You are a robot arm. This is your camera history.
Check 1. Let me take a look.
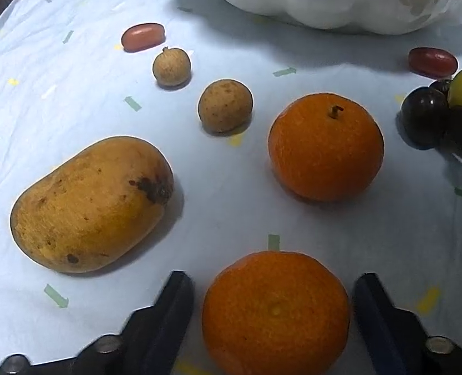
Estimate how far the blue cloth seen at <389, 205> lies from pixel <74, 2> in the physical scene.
0.331 m
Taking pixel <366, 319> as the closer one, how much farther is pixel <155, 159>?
0.035 m
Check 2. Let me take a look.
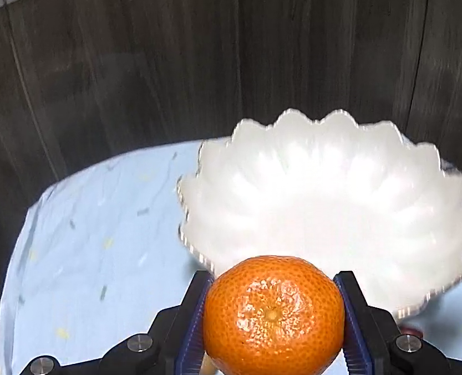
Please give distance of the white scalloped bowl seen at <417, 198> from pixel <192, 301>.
0.322 m
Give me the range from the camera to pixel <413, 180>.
0.345 m
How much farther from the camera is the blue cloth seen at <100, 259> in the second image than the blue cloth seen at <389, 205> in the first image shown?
0.199 m
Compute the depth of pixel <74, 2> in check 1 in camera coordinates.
0.279 m
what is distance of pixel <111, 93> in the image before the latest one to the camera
0.193 m
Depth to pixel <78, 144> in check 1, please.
0.173 m
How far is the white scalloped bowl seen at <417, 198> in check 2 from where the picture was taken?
0.335 m
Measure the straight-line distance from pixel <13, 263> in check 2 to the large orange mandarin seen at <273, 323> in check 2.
0.359 m
